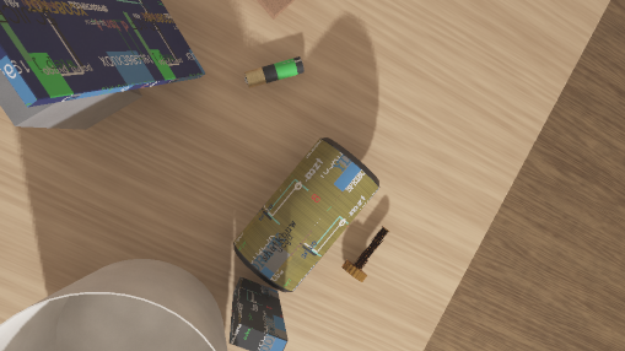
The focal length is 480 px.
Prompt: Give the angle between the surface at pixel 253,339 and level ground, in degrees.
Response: 0 degrees

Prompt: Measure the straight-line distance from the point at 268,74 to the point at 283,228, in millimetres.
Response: 134 mm

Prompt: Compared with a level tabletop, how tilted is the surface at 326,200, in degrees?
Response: 3 degrees

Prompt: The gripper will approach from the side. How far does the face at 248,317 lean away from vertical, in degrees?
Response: 0 degrees

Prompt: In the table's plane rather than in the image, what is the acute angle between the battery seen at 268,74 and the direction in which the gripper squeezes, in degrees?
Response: 19 degrees

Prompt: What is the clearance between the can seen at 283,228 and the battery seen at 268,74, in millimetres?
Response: 60 mm

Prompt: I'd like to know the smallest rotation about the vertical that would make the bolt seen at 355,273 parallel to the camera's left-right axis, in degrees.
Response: 53 degrees

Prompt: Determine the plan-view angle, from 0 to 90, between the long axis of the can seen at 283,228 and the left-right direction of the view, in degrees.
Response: 50 degrees

